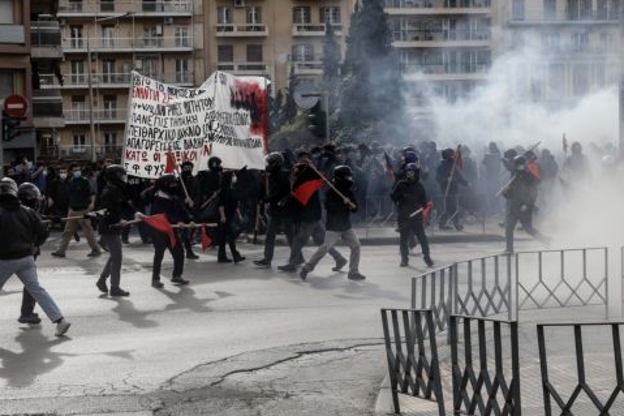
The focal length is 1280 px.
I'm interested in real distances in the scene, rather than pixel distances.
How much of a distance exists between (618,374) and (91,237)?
15.0 meters

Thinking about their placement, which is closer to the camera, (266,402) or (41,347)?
(266,402)

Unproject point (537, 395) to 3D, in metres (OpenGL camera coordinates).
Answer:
(1.40, -1.17, -7.96)

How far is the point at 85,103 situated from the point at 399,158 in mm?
52849

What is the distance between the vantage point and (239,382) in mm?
9655

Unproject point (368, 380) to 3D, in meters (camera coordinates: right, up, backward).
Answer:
(0.42, -1.30, -9.65)

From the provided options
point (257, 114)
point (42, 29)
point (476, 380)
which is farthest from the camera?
point (42, 29)

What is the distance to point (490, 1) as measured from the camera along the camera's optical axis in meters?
77.4

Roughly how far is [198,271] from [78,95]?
199ft

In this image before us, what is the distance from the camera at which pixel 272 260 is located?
19202mm

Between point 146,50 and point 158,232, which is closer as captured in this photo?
point 158,232

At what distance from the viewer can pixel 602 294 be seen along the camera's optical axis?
12.9m

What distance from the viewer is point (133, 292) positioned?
1532 cm

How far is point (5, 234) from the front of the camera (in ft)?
39.2

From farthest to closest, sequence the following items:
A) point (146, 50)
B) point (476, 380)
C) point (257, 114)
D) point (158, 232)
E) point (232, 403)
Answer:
point (146, 50) > point (257, 114) > point (158, 232) > point (232, 403) > point (476, 380)

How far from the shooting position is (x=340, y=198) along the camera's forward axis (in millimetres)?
16485

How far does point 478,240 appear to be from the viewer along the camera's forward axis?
23267 mm

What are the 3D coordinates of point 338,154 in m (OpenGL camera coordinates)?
(0.48, 0.98, -23.50)

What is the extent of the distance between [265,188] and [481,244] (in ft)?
13.1

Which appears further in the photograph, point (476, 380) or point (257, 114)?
point (257, 114)

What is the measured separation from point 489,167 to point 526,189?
30.9ft

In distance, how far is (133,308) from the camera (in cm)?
1393

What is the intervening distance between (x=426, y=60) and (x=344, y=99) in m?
27.5
